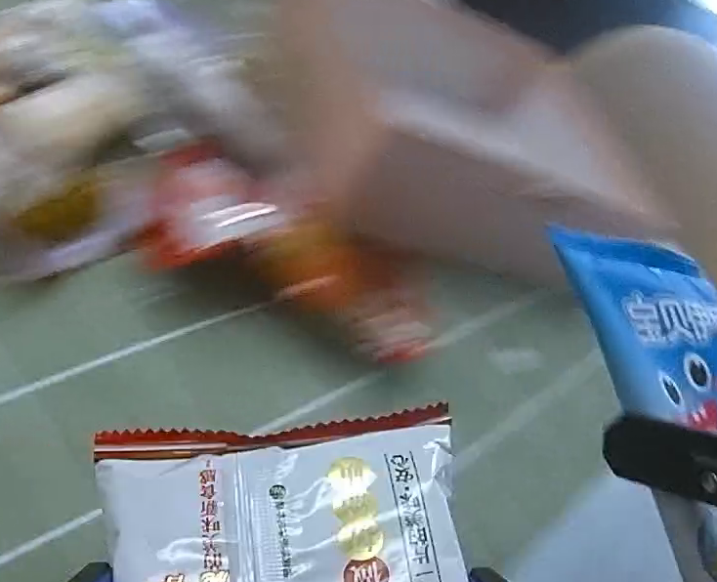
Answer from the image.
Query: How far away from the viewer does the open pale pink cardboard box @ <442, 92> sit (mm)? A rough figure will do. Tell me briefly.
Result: I'd say 536 millimetres.
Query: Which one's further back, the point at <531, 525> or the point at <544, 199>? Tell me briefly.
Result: The point at <544, 199>.
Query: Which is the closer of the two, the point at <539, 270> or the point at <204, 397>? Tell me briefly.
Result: The point at <204, 397>.
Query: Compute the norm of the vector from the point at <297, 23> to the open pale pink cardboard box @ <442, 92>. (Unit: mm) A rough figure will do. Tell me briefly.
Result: Around 142 millimetres.
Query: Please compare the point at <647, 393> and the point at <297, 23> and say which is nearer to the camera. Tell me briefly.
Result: Closer: the point at <647, 393>
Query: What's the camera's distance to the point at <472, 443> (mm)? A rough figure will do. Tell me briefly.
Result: Estimated at 313 millimetres.
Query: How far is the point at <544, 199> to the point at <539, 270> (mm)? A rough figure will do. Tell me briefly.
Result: 57 millimetres
